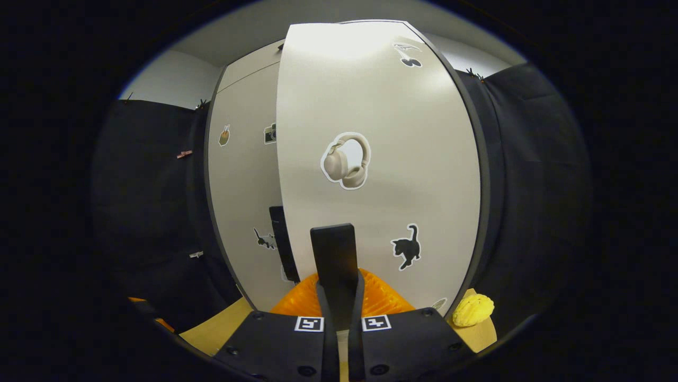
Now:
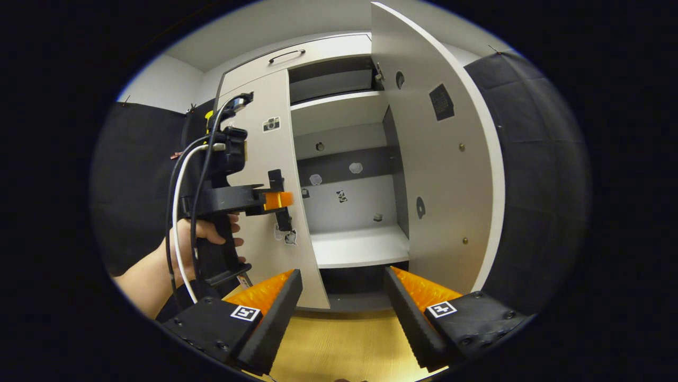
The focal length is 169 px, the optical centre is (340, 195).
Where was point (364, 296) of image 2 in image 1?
hidden
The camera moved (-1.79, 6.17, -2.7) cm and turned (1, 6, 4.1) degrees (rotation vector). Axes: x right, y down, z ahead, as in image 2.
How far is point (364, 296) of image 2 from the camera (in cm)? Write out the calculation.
In image 1: hidden, so can't triangulate
Estimated depth ≈ 44.5 cm
